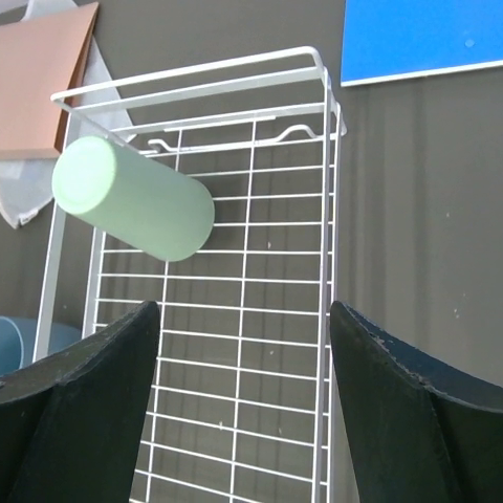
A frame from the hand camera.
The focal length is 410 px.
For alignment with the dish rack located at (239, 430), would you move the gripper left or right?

Left, I think.

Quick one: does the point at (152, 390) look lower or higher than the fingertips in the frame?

The point at (152, 390) is lower in the frame.

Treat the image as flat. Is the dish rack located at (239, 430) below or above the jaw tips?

In the image, the dish rack located at (239, 430) is below the jaw tips.

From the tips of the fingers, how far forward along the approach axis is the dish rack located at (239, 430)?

That'd be 4.3 cm.

